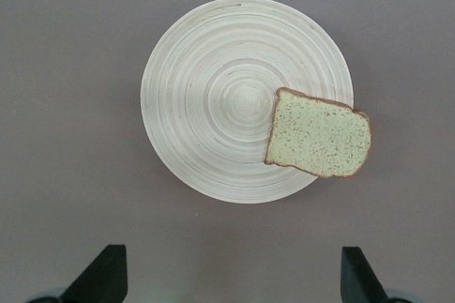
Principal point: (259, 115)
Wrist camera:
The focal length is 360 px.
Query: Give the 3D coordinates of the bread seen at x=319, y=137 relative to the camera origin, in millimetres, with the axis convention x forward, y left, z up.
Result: 515, -85, -31
